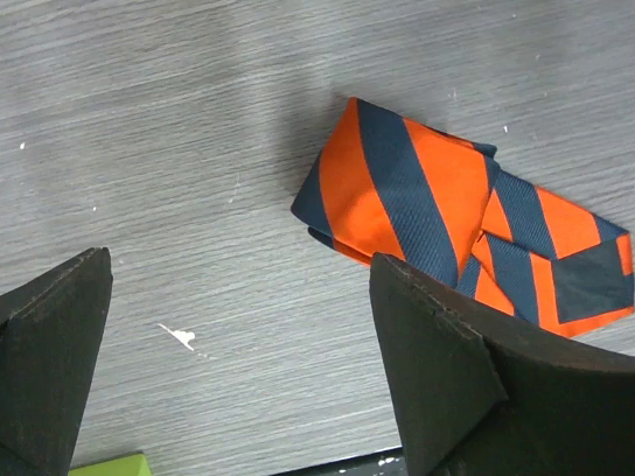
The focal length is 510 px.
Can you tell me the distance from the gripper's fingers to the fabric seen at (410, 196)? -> I estimate 8.3 cm.
